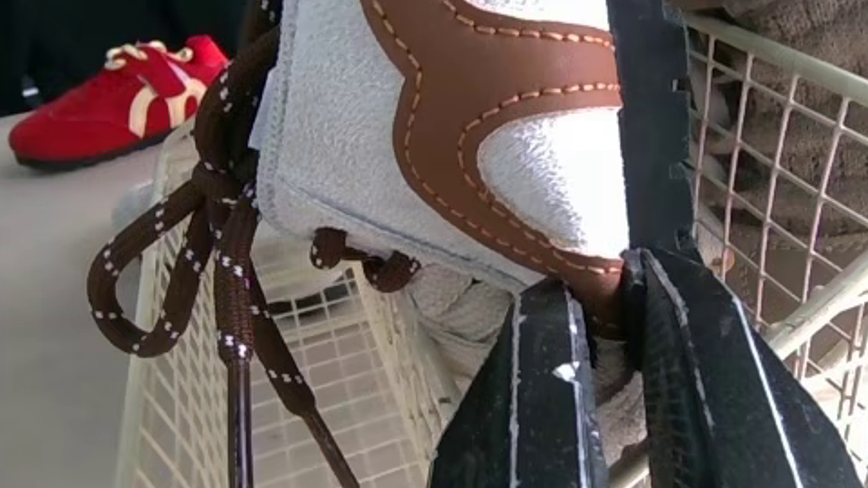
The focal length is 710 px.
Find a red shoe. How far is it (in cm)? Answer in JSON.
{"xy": [149, 89], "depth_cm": 52.0}
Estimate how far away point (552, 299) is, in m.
0.08
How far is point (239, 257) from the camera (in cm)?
11.3
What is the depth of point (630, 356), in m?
0.10
